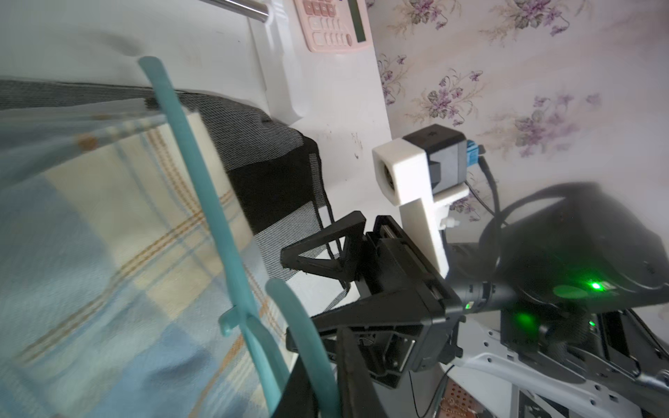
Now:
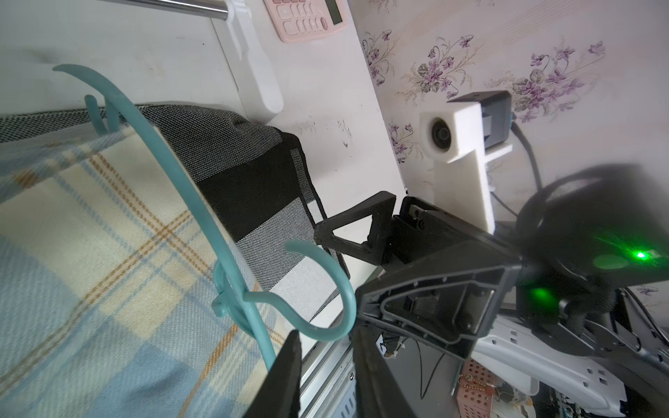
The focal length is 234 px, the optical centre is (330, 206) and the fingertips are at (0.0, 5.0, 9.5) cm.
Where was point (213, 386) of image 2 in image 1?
[230, 380]
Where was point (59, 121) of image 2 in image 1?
[98, 93]
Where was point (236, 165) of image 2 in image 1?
[259, 162]
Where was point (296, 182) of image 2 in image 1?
[311, 186]
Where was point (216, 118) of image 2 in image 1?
[246, 113]
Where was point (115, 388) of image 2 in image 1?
[138, 366]
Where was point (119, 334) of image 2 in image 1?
[149, 310]
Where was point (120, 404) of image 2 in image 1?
[142, 383]
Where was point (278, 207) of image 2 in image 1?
[292, 208]
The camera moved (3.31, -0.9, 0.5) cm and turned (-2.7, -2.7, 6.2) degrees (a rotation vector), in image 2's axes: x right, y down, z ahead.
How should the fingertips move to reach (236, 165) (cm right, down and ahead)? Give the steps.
Match in image 1: (259, 162)
Lens distortion: small
With the camera's turn undone = (259, 162) rotated by (2.7, 2.7, -6.2) degrees = (265, 159)
Disparity in x = 265 - 236 = 29 px
Pixels from centre = 265 - 330 = -65 px
Depth = (focal length * move right - pixels from centre * move ahead) / disparity = (234 * 3.31 - (-65) * 0.5) / 29 = (774.54 - (-32.5)) / 29 = 807.04 / 29 = 27.8 cm
Right of the camera ≈ -11.2 cm
Down from the camera ≈ -4.5 cm
From the fingertips = (right, down, depth) - fingertips = (-11.2, -4.5, 27.8) - (0.0, 5.0, 9.5) = (-11.2, -9.5, 18.3) cm
Between the fingers? no
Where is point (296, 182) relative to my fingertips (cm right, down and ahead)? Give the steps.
Match in image 1: (311, 186)
Lens distortion: small
With the camera's turn undone = (311, 186) rotated by (2.7, 2.7, -6.2) degrees = (319, 177)
Disparity in x = 319 - 296 = 23 px
Pixels from centre = 319 - 330 = -11 px
Depth = (focal length * move right - pixels from centre * move ahead) / disparity = (234 * 3.31 - (-11) * 0.5) / 23 = (774.54 - (-5.5)) / 23 = 780.04 / 23 = 33.9 cm
Right of the camera ≈ -4.9 cm
Down from the camera ≈ -3.3 cm
From the fingertips = (right, down, depth) - fingertips = (-4.9, -3.3, 33.9) - (0.0, 5.0, 9.5) = (-4.9, -8.3, 24.4) cm
Between the fingers? no
